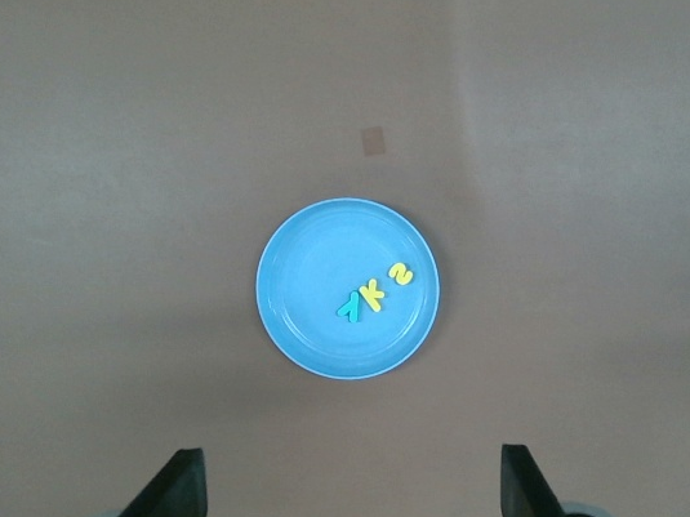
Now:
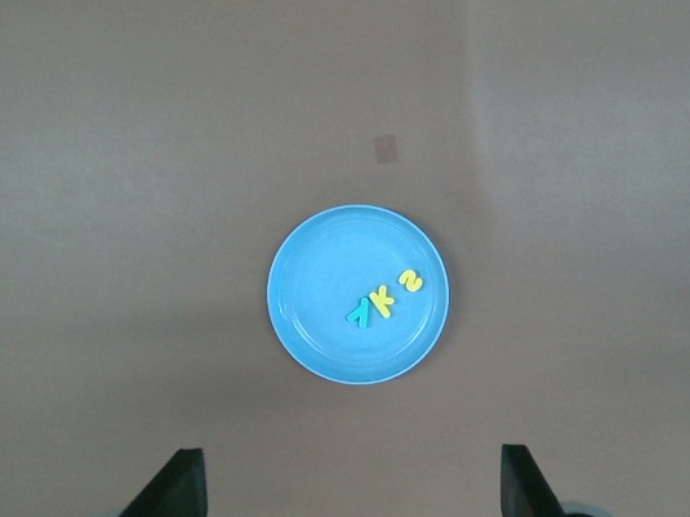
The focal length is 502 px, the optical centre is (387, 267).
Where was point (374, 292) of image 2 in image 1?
[364, 285]
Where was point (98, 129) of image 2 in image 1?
[82, 127]
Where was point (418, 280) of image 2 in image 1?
[408, 273]
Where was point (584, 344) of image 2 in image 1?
[577, 335]
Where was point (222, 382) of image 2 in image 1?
[213, 379]
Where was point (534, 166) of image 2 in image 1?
[523, 156]
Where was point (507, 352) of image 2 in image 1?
[499, 344]
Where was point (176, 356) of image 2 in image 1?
[166, 354]
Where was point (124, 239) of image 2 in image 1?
[111, 237]
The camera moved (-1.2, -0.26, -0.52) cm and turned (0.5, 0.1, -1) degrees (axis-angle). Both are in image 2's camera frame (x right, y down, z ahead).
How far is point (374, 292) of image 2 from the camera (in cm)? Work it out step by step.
Match in image 1: (364, 285)
Lens distortion: small
With the camera's turn undone = (364, 285) rotated by (-0.5, -0.1, 1) degrees = (363, 289)
Shift in x = 363 − 374 = -11 px
Pixels from centre = 363 − 387 = -24 px
Depth = (focal length × move right − pixels from centre × move ahead) ÷ shift = (502 × (-1.2) − (-24) × (-0.52)) ÷ (-11) = (-602.4 − 12.48) ÷ (-11) = -614.88 ÷ (-11) = 55.9 cm
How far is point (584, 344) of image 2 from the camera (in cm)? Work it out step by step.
Match in image 1: (577, 335)
Lens distortion: small
With the camera's turn undone = (577, 335) rotated by (-0.5, -0.1, 1) degrees = (575, 343)
Shift in x = 575 − 584 = -9 px, too small to triangulate
Estimated depth ≈ 56.4 cm
